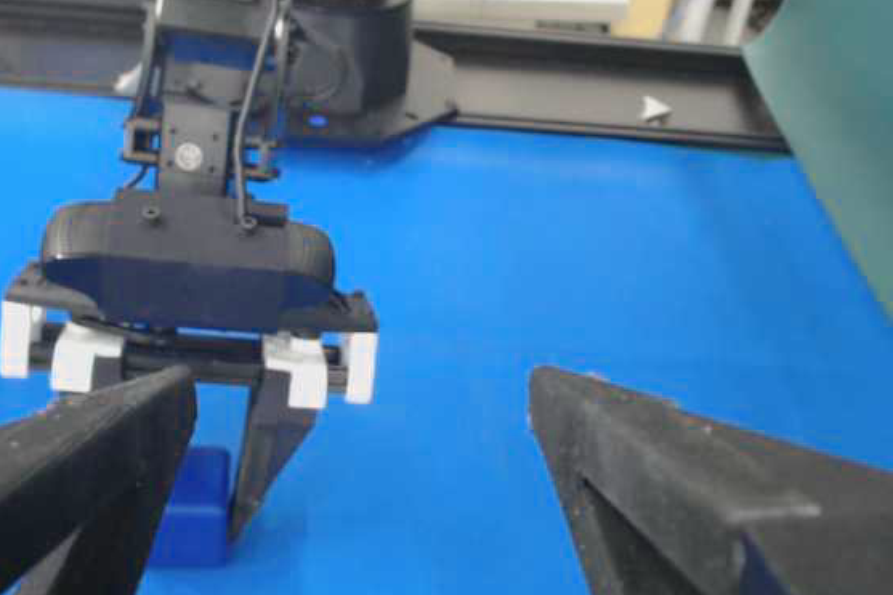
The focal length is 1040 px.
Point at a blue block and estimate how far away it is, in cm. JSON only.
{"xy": [189, 507], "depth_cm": 43.3}
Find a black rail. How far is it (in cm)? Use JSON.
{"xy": [589, 95], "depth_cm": 84.9}
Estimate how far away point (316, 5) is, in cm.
70.9
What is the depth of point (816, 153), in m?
0.765
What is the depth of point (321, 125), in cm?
72.8
